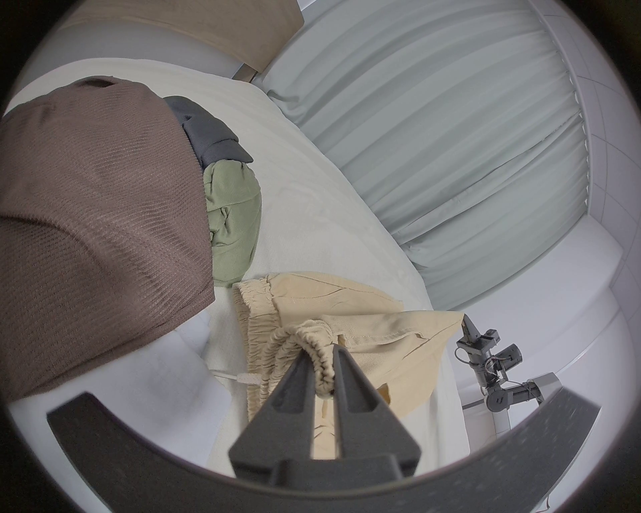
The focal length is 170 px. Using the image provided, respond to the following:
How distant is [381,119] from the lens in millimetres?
777

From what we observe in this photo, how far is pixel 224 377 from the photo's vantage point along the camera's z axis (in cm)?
10.1

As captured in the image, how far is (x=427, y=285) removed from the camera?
5.143 ft

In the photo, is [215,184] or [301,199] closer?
[215,184]

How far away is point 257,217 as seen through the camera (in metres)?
0.185

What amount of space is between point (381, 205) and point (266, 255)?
1115mm

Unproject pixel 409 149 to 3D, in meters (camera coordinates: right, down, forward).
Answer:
(0.535, -0.643, 0.864)

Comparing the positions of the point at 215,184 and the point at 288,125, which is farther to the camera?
the point at 288,125

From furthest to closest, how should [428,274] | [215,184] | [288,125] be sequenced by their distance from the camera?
1. [428,274]
2. [288,125]
3. [215,184]

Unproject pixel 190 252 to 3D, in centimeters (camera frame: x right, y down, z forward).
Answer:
(-8.7, -0.3, 9.9)

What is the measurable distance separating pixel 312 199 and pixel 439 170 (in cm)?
104.7

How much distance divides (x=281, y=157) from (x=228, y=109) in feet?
0.585

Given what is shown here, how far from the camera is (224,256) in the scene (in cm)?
13.4

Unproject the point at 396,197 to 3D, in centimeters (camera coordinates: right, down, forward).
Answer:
(52.2, -40.7, 108.7)

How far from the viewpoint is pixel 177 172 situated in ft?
0.329

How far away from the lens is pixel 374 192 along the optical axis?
3.552 feet

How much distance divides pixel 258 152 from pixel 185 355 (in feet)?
1.151

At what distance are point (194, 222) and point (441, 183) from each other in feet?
4.413

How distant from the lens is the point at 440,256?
1.299 metres

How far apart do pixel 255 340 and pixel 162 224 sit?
105mm

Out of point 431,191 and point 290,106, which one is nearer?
point 290,106

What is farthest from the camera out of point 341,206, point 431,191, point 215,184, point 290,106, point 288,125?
point 431,191

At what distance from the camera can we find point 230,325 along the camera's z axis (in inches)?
5.03
